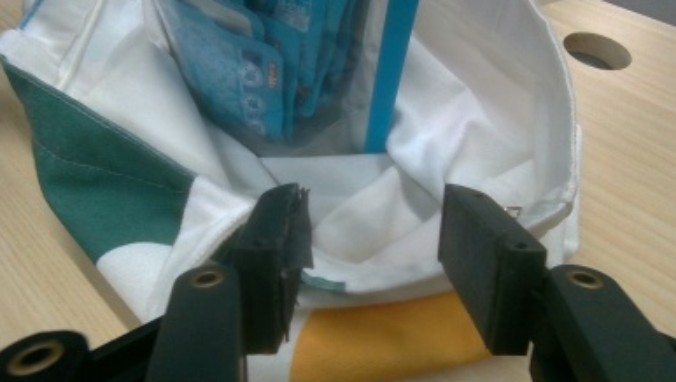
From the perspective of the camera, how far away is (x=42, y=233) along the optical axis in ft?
0.603

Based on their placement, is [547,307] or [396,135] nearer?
[547,307]

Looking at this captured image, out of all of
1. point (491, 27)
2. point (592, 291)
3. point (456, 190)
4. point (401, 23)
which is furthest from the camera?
point (491, 27)

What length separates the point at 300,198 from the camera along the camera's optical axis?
0.102m

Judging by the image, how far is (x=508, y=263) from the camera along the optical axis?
7.1 cm

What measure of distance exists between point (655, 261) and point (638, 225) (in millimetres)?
21

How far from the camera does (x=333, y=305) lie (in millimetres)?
134

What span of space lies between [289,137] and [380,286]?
9.6 cm

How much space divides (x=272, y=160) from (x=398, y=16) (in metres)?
0.091

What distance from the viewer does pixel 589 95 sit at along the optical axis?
264mm

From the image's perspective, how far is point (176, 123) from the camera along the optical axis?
171 millimetres

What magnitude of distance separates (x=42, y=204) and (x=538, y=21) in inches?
9.96

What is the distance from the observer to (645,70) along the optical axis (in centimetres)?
28.3

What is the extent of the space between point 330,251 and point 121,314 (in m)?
0.094

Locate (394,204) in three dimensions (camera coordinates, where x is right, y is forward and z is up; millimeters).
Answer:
(27, 180, -6)

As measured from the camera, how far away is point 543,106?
16.5 centimetres

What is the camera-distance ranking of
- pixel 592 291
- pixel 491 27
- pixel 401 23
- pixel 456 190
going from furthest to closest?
pixel 491 27
pixel 401 23
pixel 456 190
pixel 592 291

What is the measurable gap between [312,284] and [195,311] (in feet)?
0.223

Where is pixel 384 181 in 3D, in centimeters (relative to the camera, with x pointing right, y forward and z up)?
(2.2, 18.2, 0.5)

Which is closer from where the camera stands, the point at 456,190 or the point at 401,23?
the point at 456,190

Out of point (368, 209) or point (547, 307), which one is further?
point (368, 209)

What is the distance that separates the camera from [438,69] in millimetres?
191

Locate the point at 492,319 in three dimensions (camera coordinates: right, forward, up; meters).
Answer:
(0.030, 0.074, -0.025)
